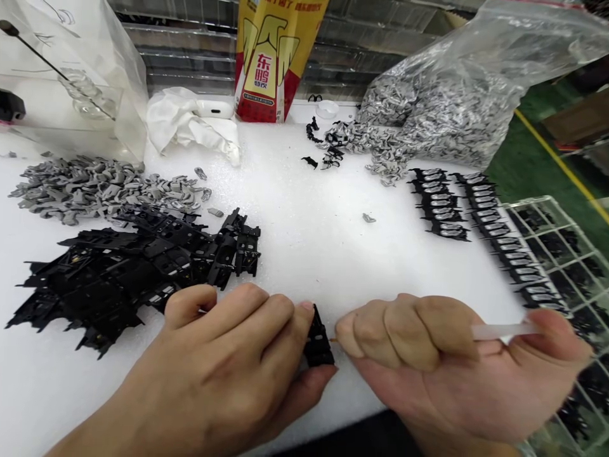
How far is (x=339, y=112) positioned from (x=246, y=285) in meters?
0.347

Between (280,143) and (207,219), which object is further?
(280,143)

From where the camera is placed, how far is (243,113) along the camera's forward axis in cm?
23.2

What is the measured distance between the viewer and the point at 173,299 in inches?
4.12

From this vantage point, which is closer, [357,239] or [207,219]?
[207,219]

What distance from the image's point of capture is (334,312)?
0.188m

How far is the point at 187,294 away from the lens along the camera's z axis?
109 millimetres

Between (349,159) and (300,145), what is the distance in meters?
0.063

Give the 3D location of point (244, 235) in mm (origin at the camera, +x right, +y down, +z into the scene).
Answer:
(-54, 8, 175)

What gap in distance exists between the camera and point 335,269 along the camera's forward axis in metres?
0.204

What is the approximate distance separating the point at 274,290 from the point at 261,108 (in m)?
0.259

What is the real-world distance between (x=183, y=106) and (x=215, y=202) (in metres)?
0.117

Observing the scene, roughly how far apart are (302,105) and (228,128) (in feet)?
0.491

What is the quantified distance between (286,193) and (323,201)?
4.2cm

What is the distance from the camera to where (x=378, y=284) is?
213 millimetres

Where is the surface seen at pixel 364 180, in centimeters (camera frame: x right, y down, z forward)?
(7.0, -7.6, 25.6)

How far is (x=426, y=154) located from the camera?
11.08 inches

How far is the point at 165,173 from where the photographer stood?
0.175m

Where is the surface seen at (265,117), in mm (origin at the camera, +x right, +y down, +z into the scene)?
(-47, -173, 235)

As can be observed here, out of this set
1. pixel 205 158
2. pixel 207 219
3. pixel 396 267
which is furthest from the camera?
pixel 396 267

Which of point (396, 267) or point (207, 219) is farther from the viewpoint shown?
point (396, 267)

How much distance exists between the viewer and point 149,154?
6.98 inches

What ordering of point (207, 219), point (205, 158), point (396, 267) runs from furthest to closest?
point (396, 267), point (205, 158), point (207, 219)
